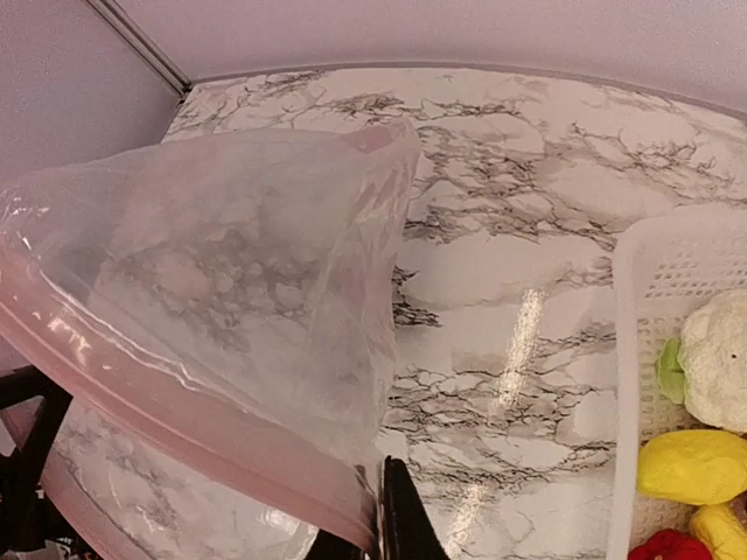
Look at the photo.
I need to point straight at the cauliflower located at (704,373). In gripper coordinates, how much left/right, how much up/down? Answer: right by 24.8 centimeters; down by 7.0 centimeters
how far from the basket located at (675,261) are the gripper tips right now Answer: 28.2 centimeters
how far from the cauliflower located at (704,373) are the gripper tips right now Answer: 27.7 centimeters
